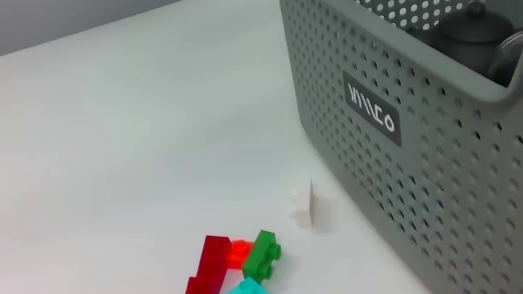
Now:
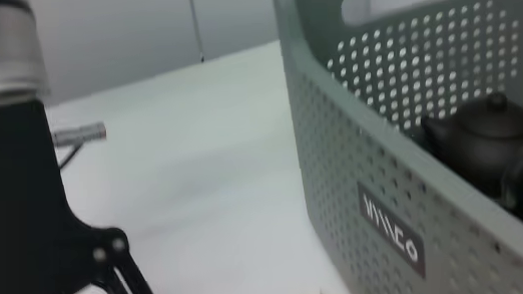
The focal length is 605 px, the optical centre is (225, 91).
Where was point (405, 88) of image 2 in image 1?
[391, 3]
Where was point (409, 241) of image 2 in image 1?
[387, 115]
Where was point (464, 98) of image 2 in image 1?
[447, 12]
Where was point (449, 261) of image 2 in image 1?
[421, 125]
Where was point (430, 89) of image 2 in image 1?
[415, 3]
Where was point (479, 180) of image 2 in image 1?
hidden
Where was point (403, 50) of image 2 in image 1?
out of view
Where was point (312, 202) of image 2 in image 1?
[304, 106]
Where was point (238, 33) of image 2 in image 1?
out of view
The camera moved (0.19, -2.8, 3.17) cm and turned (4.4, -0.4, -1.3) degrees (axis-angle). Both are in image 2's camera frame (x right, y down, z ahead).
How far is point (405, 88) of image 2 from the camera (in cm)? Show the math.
In image 1: (391, 3)
Lens distortion: small
Corrected for the turn = (391, 3) rotated by (-4.4, 0.4, 1.3) degrees = (396, 54)
Parallax in y = 54 - 88 = -34 px
Pixels from centre = 54 - 91 = -37 px
Depth = (focal length * move down - pixels from centre * move ahead) / parallax = (605 * (-2.8) - (-37) * 3.17) / (-34) = (-1694 - (-117.29)) / (-34) = -1576.71 / (-34) = 46.4 cm
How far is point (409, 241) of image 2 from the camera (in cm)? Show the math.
In image 1: (387, 115)
Lens distortion: small
Corrected for the turn = (387, 115) rotated by (-4.4, 0.4, 1.3) degrees = (391, 166)
Parallax in y = 166 - 241 = -75 px
Pixels from centre = 166 - 91 = 75 px
Depth = (focal length * move down - pixels from centre * move ahead) / parallax = (605 * (-2.8) - 75 * 3.17) / (-75) = (-1694 - 237.75) / (-75) = -1931.75 / (-75) = 25.8 cm
